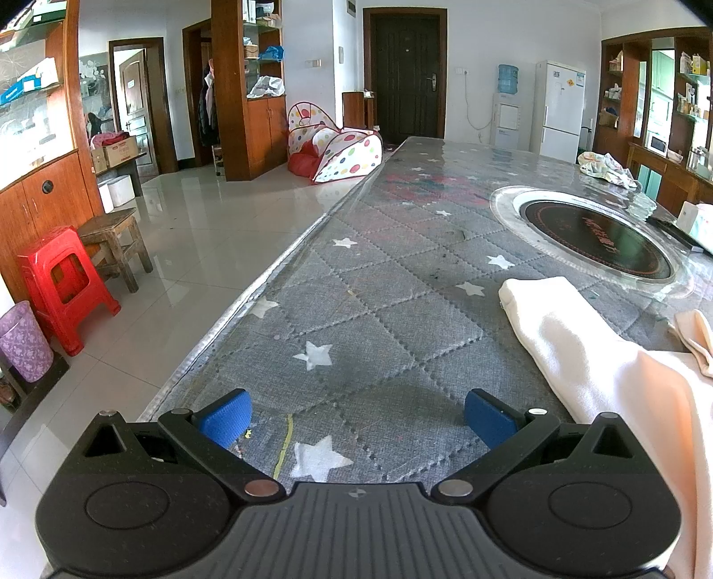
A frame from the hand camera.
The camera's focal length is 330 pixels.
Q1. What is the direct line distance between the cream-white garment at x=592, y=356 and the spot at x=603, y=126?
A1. 15 feet

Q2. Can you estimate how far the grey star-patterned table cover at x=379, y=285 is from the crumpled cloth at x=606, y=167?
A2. 3 feet

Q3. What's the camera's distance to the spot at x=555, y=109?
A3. 9 feet

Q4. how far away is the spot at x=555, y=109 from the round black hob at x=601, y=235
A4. 12 feet

